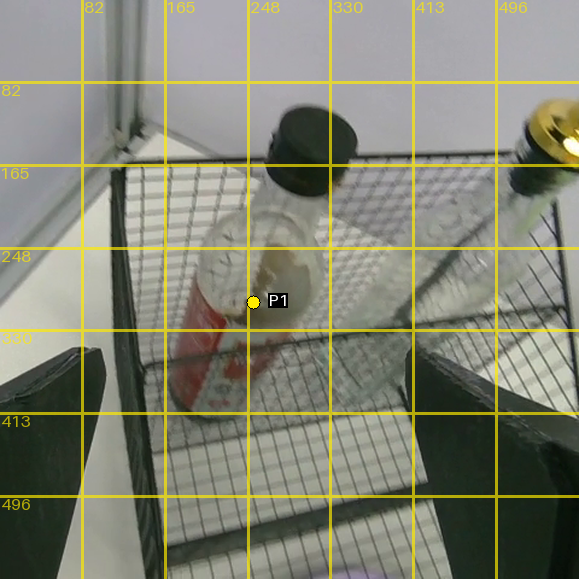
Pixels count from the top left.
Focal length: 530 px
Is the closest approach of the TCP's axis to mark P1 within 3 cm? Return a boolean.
False
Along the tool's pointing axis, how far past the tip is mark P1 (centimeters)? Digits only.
7.5
